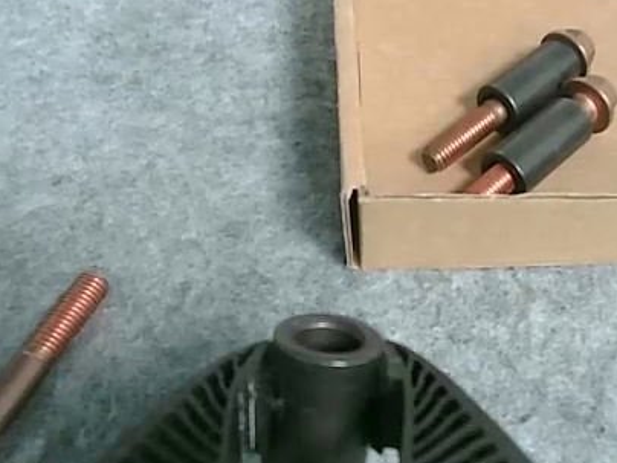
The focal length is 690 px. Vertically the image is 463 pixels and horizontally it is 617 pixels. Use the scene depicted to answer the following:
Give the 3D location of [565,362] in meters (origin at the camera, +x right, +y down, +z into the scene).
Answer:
(0.070, 0.036, 0.183)

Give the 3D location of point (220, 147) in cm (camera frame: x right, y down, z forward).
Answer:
(-2.9, -2.8, 23.3)

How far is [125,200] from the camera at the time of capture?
0.223m

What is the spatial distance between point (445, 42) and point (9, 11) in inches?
6.68

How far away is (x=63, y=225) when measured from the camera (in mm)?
219

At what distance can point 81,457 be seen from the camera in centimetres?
17.8

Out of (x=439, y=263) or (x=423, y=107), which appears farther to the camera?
(x=423, y=107)

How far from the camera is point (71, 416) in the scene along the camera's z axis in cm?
18.4

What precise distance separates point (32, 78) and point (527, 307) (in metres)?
0.190

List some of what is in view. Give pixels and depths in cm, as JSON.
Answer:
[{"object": "upright sleeve", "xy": [309, 460], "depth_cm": 11.9}]

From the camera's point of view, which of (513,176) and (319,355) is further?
(513,176)

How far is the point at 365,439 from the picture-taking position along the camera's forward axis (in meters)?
0.122

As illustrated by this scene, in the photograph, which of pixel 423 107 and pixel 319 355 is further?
pixel 423 107

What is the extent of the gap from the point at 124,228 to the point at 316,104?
0.255ft

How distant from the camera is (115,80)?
25.4 cm

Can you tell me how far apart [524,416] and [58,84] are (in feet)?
0.635

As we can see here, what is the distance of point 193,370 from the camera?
7.40 inches

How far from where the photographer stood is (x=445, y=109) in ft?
0.773
